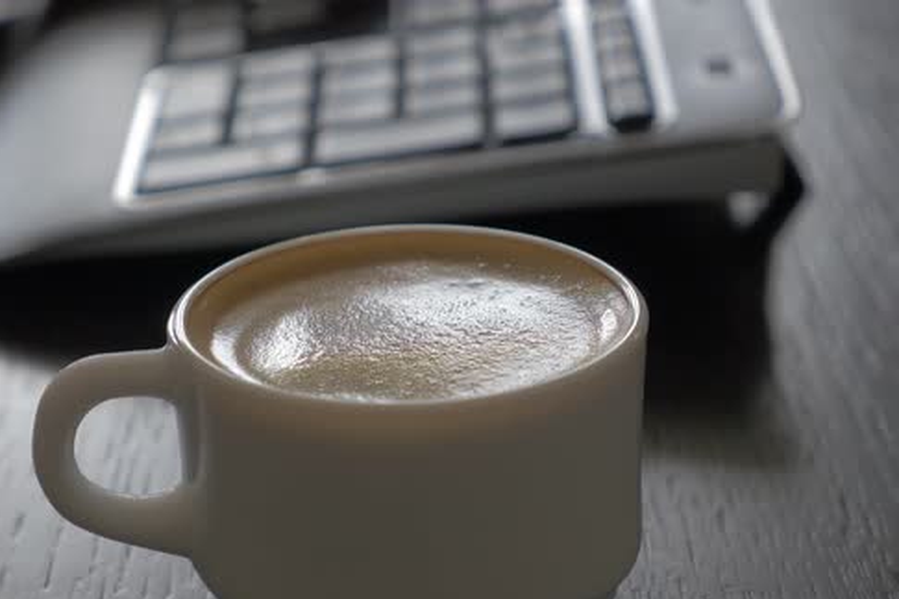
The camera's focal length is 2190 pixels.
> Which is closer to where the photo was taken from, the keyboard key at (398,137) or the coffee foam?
coffee foam
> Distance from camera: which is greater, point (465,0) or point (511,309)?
point (465,0)
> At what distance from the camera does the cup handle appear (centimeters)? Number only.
35.8
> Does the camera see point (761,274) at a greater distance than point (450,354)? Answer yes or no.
yes
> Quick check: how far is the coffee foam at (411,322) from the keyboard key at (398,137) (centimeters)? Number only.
15.4
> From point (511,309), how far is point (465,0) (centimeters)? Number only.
26.1
